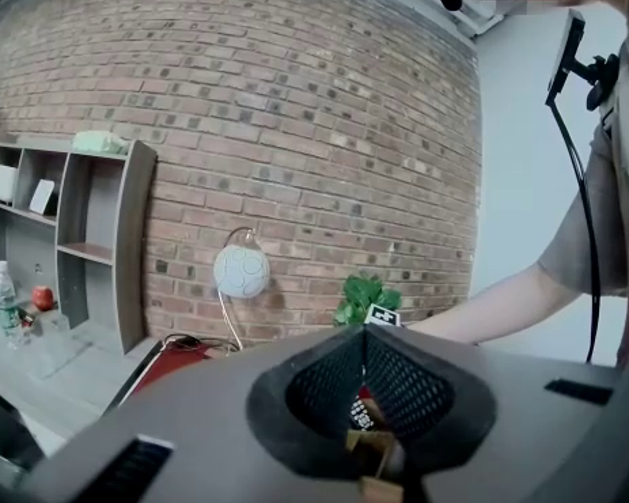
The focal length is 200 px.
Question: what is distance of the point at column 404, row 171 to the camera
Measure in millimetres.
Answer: 736 mm

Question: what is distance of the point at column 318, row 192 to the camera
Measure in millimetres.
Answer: 688 mm

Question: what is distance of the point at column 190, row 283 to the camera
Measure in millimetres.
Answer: 655 mm

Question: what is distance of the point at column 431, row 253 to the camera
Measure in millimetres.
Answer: 816 mm

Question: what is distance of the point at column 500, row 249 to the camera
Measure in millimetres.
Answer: 740 mm

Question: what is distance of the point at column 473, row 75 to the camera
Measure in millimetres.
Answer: 733 mm

